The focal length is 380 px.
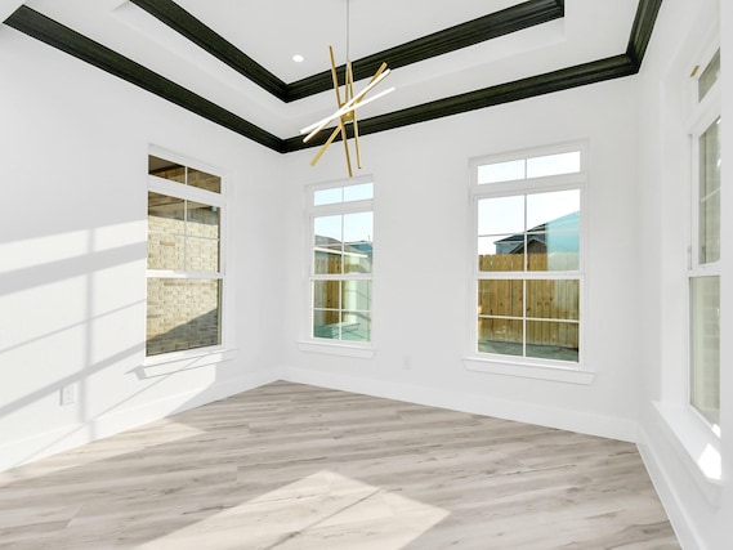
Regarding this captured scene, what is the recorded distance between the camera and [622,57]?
2.94m

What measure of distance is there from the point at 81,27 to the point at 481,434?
4.10 m

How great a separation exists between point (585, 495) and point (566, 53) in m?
2.98

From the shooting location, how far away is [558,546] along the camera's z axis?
1772 mm

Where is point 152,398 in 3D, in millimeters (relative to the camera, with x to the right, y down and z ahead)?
(-1824, 1053, 3195)

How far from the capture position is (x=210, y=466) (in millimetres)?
2423

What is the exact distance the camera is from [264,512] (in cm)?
197

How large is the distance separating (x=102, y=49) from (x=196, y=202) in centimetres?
137

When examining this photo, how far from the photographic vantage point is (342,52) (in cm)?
323

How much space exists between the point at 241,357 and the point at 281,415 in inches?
38.5

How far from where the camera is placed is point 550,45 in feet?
9.28

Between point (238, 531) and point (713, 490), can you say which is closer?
point (713, 490)

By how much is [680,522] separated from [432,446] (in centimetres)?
138

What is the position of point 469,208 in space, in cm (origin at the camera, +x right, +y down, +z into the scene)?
(95, -62, 361)

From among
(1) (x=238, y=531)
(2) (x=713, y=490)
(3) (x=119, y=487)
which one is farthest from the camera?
(3) (x=119, y=487)

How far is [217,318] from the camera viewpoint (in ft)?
12.8

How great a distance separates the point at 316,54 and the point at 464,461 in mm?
3362

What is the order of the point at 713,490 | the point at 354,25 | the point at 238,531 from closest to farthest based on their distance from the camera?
the point at 713,490 < the point at 238,531 < the point at 354,25

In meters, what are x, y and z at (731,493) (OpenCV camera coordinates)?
(1.24, 0.74, 1.36)

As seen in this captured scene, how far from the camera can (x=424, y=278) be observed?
3772 millimetres

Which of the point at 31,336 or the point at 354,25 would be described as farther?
the point at 354,25

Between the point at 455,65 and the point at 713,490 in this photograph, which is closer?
the point at 713,490

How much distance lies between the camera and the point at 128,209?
298 centimetres
